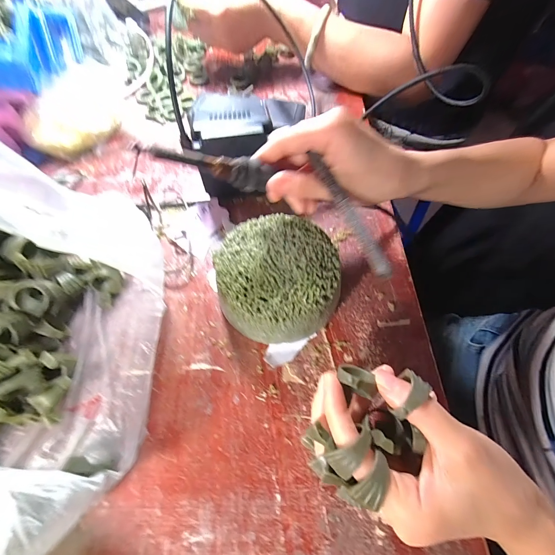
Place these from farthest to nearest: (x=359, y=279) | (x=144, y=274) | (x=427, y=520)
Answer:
(x=359, y=279) > (x=144, y=274) > (x=427, y=520)

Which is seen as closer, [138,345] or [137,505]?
[137,505]

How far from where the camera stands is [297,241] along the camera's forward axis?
0.230 meters

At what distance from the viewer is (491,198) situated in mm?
278

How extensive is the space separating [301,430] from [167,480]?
99mm

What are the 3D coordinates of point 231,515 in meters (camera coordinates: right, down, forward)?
(-0.030, 0.157, 0.182)

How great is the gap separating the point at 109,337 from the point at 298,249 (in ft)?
0.595

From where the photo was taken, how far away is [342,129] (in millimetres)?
183

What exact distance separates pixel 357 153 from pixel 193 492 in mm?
257

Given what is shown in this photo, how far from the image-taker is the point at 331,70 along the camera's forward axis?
389 mm

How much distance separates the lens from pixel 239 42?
377 millimetres

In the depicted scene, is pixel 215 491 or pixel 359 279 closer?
pixel 215 491

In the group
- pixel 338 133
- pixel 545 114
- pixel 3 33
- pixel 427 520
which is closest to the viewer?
pixel 427 520

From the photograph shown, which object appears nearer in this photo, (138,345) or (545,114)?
(138,345)

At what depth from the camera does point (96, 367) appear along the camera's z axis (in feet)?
0.751

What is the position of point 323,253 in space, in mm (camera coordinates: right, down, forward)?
(37, -20, 225)

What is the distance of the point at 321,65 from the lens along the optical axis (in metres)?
0.389

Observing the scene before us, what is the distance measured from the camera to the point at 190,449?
200 millimetres

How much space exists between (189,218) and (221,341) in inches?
5.46

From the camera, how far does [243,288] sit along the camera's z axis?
0.212m

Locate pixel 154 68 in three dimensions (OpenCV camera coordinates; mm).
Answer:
(-187, -319, 422)

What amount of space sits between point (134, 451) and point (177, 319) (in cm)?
10.1

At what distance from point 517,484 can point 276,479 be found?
136 mm
